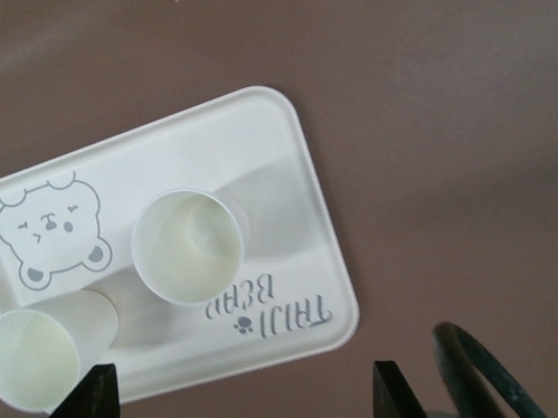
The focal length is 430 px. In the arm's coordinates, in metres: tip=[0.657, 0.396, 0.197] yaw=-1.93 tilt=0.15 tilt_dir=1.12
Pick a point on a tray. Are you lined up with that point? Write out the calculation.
Tray: pixel (237, 146)
Spot straight below the gripper: (293, 258)
Offset right in the picture ~ -0.045 m
Offset up in the picture ~ 0.092 m
Picture right, in the arm's axes = (cos(yaw), sin(yaw)) = (cos(-1.93), sin(-1.93)) = (-0.352, -0.936)
Picture up, in the arm's axes = (-sin(yaw), cos(yaw)) = (0.936, -0.352)
Move = offset right * picture right + offset up * picture up = -0.045 * (-0.352, -0.936) + 0.092 * (0.936, -0.352) = (0.102, 0.010) m
New position = tip + move = (0.657, 0.396) + (0.102, 0.010) = (0.759, 0.406) m
Length of the move = sqrt(0.102**2 + 0.010**2) = 0.102 m
Lined up (within 0.02 m)? 0.102 >= 0.02, so no
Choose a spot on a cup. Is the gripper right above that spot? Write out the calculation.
Cup: pixel (38, 349)
Spot straight below the gripper: (293, 258)
Offset right in the picture ~ -0.200 m
Offset up in the picture ~ -0.068 m
Picture right, in the arm's axes = (cos(yaw), sin(yaw)) = (cos(-1.93), sin(-1.93)) = (-0.352, -0.936)
Picture up, in the arm's axes = (-sin(yaw), cos(yaw)) = (0.936, -0.352)
Move = offset right * picture right + offset up * picture up = -0.200 * (-0.352, -0.936) + (-0.068) * (0.936, -0.352) = (0.007, 0.211) m
New position = tip + move = (0.657, 0.396) + (0.007, 0.211) = (0.664, 0.607) m
Length of the move = sqrt(0.007**2 + 0.211**2) = 0.211 m
Lined up (within 0.02 m)? 0.211 >= 0.02, so no
